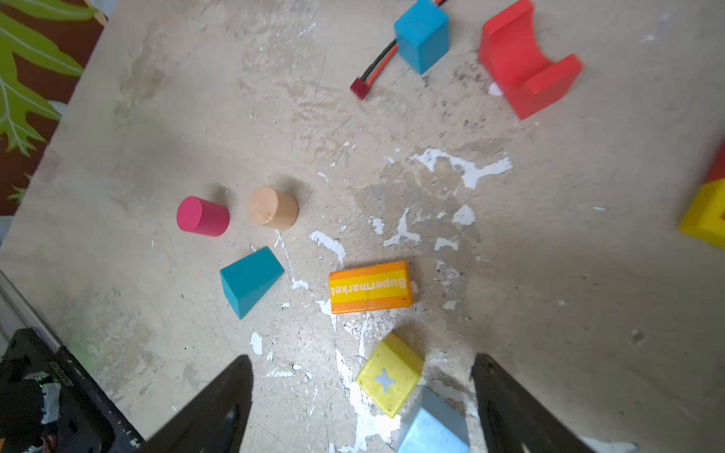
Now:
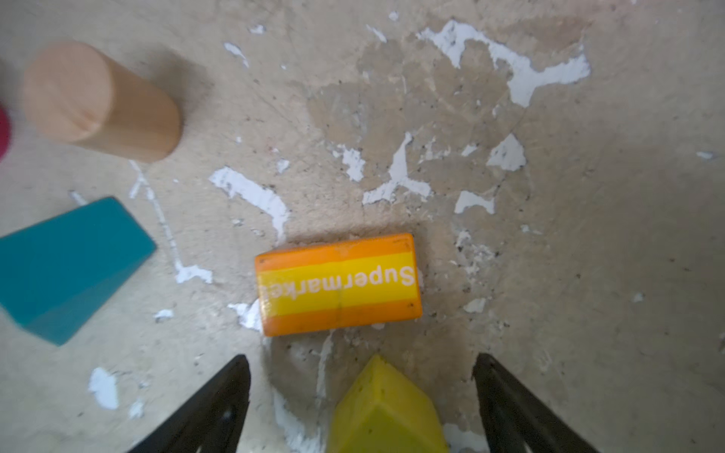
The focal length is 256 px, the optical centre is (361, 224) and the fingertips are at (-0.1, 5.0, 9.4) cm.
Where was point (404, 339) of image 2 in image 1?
[408, 324]
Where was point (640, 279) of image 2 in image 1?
[562, 290]
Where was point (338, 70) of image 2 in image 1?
[370, 179]
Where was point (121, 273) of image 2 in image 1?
[269, 282]
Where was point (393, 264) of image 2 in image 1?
[395, 276]
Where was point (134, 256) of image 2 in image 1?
[274, 275]
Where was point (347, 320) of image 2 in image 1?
[371, 306]
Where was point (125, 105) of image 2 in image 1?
[280, 207]
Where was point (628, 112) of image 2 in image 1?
[540, 186]
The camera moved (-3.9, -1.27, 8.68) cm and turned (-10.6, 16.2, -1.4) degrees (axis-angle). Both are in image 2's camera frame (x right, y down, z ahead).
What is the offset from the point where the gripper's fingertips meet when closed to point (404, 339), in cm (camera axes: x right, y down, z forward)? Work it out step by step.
In image 1: (408, 324)
Lens distortion: small
With the camera's turn undone = (408, 324) rotated by (10.6, -16.2, 1.4) degrees = (333, 272)
Disparity in x = 333 - 404 = -71 px
Pixels from centre = 333 - 361 = -28 px
Depth = (focal length * move right - pixels from centre * move ahead) / disparity = (256 * (-3.9) - (-28) * 8.68) / (-71) = (-998.4 - (-243.04)) / (-71) = -755.36 / (-71) = 10.6 cm
Right of the camera ~ 1.8 cm
Down from the camera ~ 4.5 cm
From the fingertips = (right, down, depth) - fingertips = (1.8, 4.5, 10.6) - (-0.1, 5.0, 9.4) = (1.9, -0.5, 1.2) cm
If I closed now, would that point be between the fingertips? maybe
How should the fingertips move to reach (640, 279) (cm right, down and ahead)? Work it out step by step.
In image 1: (562, 290)
Lens distortion: small
With the camera's turn undone = (562, 290) rotated by (10.6, -16.2, 1.4) degrees = (460, 238)
Disparity in x = 460 - 640 = -180 px
Pixels from centre = 460 - 361 = 99 px
Depth = (focal length * move right - pixels from centre * move ahead) / disparity = (256 * (-3.9) - 99 * 8.68) / (-180) = (-998.4 - 859.32) / (-180) = -1857.72 / (-180) = 10.3 cm
Right of the camera = (x - centre x) * depth / focal length = (640 - 361) * 10.3 / 256 = 11.2 cm
Down from the camera = (y - centre y) * depth / focal length = (279 - 224) * 10.3 / 256 = 2.2 cm
From the fingertips = (right, down, depth) - fingertips = (11.2, 2.2, 10.3) - (-0.1, 5.0, 9.4) = (11.3, -2.8, 0.9) cm
If I closed now, would that point be between the fingertips? no
